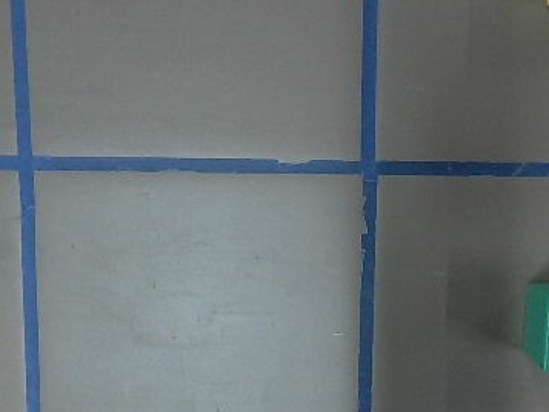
**Question:** Need depth of the surface at <531, 68> from the camera. Tell me briefly.
**Answer:** Estimated at 477 millimeters.

**Question:** depth of the surface at <356, 116>
Tell me briefly.
**Answer:** Depth: 490 millimeters.

**Question:** The surface at <545, 134>: more than 990 millimeters from the lens or not?
**Answer:** No.

**Question:** How far from the camera would you say the surface at <159, 229> is? Tell me briefly.
**Answer:** It's roughly 509 millimeters from the lens.

**Question:** What is the true 3D distance from the surface at <159, 229> to the surface at <545, 134>? Tell me briefly.
**Answer:** That's roughly 277 millimeters.

**Question:** How much distance separates the camera from the surface at <5, 268>? Tell me briefly.
**Answer:** About 521 millimeters from the camera.

